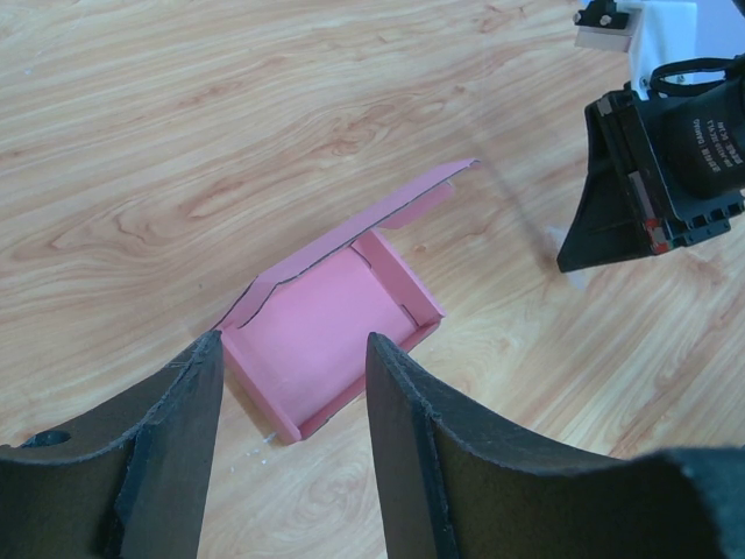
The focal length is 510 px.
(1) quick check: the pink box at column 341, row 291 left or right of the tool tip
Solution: Right.
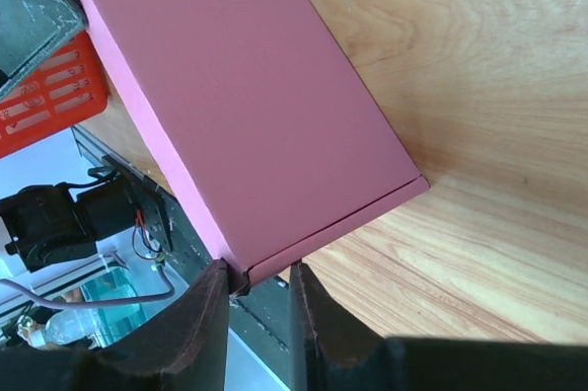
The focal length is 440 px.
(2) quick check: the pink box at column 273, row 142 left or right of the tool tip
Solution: Right.
